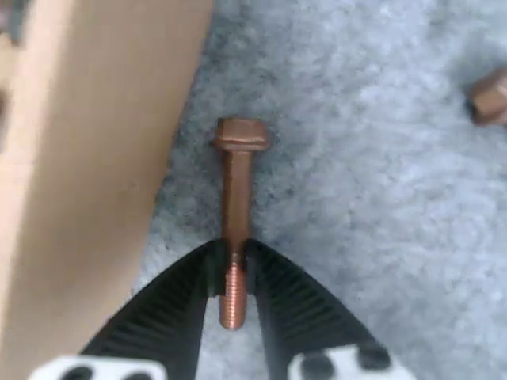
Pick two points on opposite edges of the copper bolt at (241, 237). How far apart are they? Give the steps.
Real size ≈ 6.8 cm
Edges: (241, 119), (241, 325)
Apparent size = 325 − 119 = 206 px
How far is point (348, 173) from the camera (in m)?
0.112
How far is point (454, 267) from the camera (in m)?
0.113
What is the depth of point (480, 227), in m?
0.110
